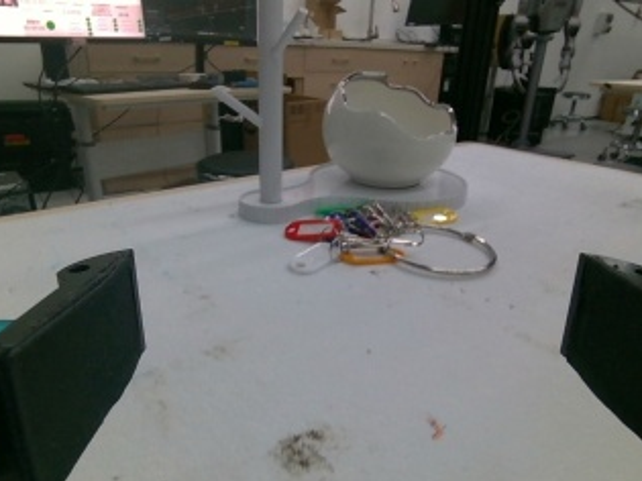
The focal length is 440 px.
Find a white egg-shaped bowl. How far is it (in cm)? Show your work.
Location: (390, 131)
Endpoints: (327, 108), (444, 162)
Span in the image = √((444 − 327)² + (162 − 108)²) = 129 px
Real span ≈ 12.5 cm
Depth = focal length × real span ÷ span in the image = 440 × 12.5 ÷ 129 = 42.6 cm
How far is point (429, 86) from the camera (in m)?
3.318
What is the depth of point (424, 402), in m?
0.192
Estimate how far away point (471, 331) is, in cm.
24.4
